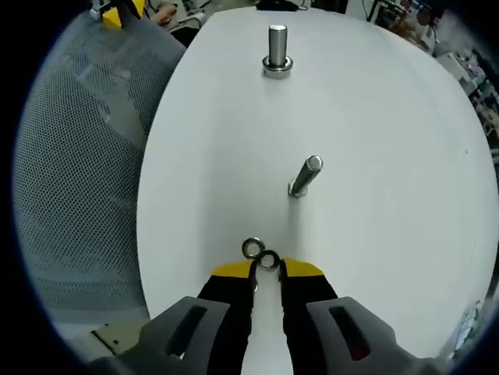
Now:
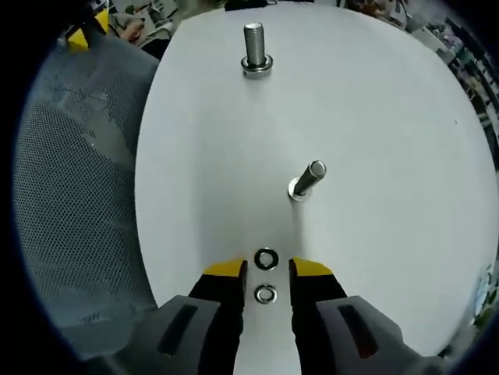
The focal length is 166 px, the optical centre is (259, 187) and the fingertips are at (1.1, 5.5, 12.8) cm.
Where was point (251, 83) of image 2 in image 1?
[270, 82]
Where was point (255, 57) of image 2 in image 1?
[276, 57]
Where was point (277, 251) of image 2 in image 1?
[267, 244]
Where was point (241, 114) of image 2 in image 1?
[255, 109]
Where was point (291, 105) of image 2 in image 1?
[304, 107]
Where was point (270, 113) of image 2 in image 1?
[283, 111]
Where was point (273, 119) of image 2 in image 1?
[285, 118]
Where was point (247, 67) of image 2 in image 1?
[268, 66]
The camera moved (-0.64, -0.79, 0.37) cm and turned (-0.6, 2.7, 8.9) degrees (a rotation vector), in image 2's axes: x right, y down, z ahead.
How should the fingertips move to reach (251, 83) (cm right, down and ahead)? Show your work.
Match in image 1: (270, 82)
Lens distortion: too large to triangulate
Depth ≈ 16.4 cm
Right of the camera ≈ -1.0 cm
Down from the camera ≈ -12.0 cm
Offset = (right, down, depth) - fingertips = (-1.0, -12.0, 16.4) - (1.1, 5.5, 12.8) = (-2.1, -17.5, 3.6) cm
Between the fingers? no
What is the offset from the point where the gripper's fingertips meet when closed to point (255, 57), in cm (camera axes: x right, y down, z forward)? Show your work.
Match in image 1: (276, 57)
Lens distortion: too large to triangulate
Depth ≈ 13.7 cm
Right of the camera ≈ -0.5 cm
Down from the camera ≈ -14.0 cm
Offset = (right, down, depth) - fingertips = (-0.5, -14.0, 13.7) - (1.1, 5.5, 12.8) = (-1.6, -19.5, 0.9) cm
Between the fingers? no
